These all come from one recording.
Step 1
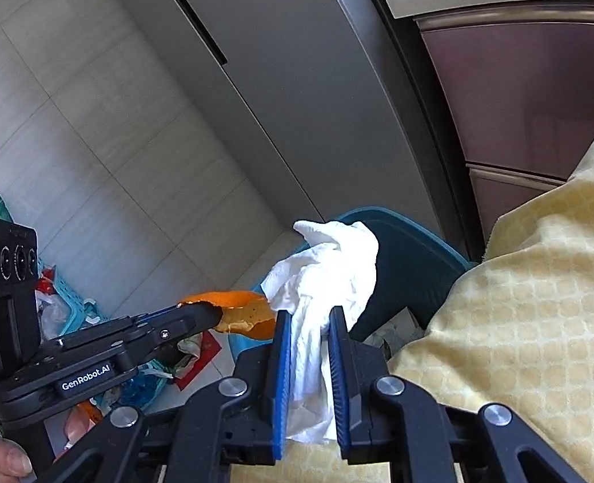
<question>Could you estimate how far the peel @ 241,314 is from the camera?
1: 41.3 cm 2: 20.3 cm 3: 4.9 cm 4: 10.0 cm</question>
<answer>2</answer>
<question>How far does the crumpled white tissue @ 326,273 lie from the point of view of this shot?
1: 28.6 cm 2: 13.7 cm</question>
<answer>2</answer>
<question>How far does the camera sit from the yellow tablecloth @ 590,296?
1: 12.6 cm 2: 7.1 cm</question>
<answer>1</answer>
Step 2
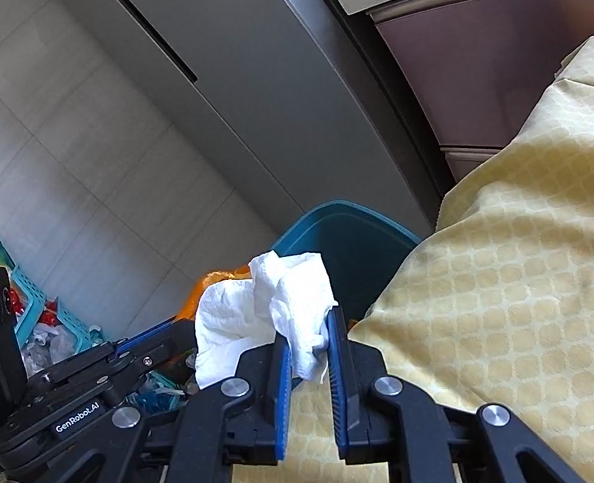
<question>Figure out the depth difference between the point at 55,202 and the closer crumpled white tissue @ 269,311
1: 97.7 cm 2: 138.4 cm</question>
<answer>1</answer>
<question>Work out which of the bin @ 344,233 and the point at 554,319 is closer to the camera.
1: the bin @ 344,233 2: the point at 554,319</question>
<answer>2</answer>
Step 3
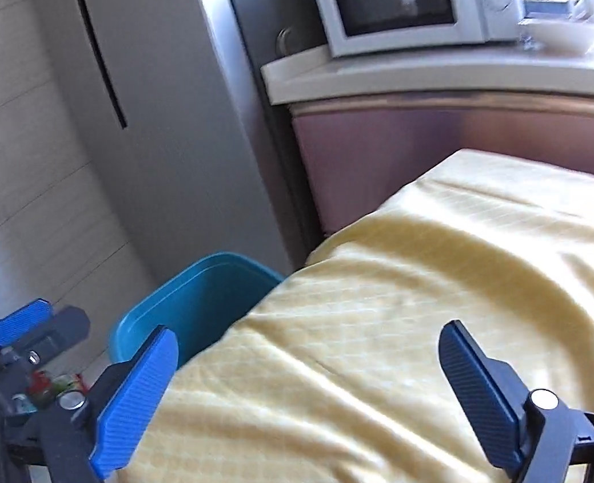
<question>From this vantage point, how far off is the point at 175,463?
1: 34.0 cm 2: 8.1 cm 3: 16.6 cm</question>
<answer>3</answer>
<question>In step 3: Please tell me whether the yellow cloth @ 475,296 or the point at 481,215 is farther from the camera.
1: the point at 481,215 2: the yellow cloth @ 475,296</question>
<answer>1</answer>
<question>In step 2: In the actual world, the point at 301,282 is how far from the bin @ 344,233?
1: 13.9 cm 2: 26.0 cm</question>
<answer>2</answer>
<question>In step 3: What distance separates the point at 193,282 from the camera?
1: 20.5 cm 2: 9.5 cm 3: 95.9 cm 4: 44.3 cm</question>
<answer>4</answer>
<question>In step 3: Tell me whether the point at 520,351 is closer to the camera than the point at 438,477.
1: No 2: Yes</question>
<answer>1</answer>
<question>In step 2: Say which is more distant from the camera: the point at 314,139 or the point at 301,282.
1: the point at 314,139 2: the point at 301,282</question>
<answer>1</answer>
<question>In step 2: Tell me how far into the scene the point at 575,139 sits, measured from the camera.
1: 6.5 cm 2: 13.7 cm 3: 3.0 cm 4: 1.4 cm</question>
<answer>2</answer>
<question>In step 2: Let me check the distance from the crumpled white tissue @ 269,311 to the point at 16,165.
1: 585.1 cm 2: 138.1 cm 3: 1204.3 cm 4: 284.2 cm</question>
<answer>2</answer>
